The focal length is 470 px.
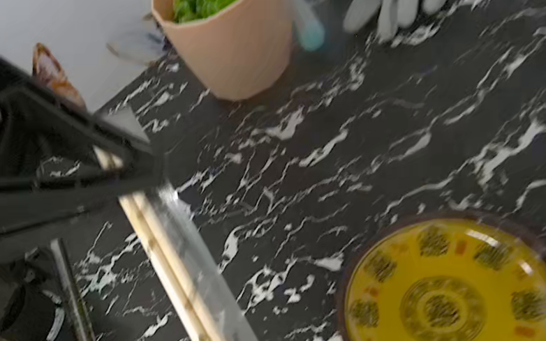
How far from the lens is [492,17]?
52.6 cm

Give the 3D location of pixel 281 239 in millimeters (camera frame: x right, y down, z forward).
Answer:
(5, 64, 461)

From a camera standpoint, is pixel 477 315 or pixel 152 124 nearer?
pixel 477 315

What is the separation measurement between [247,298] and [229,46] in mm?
237

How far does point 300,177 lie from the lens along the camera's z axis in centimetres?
49.3

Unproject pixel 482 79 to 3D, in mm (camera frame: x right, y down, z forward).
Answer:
(176, -68, 491)

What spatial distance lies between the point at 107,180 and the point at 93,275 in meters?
0.383

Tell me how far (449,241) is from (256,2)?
26.5cm

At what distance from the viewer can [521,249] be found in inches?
15.20

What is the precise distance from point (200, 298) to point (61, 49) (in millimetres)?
591

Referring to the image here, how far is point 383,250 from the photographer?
0.415 meters

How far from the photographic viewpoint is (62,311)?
47.8 cm

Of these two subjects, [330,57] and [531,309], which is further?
[330,57]

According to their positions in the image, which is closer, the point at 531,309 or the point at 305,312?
the point at 531,309

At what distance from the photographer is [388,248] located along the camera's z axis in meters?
0.415

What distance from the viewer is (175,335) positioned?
0.435 m

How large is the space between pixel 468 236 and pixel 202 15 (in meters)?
0.310

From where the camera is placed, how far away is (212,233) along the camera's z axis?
1.600 ft

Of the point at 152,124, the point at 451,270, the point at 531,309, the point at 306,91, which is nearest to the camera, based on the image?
the point at 531,309

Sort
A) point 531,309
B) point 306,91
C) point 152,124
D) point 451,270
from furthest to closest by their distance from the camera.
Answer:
1. point 152,124
2. point 306,91
3. point 451,270
4. point 531,309

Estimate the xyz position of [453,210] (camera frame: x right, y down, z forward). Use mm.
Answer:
(141, 36, 427)

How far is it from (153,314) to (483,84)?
14.28 inches

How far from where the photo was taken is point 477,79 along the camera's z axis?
0.492 metres
